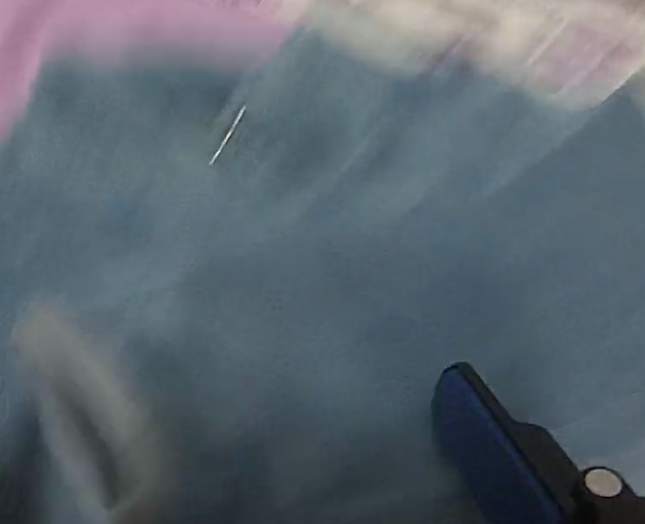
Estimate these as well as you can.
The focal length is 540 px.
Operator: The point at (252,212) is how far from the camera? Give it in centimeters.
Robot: Maybe 19 cm.
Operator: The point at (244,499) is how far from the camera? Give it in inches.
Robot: It's 5 in away.
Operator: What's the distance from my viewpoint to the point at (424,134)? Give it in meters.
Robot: Maybe 0.23 m.
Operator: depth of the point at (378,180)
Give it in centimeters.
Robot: Estimated at 21 cm.
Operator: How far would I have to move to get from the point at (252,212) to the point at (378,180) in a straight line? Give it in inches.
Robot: Straight line: 2 in.
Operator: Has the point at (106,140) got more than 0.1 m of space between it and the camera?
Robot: yes
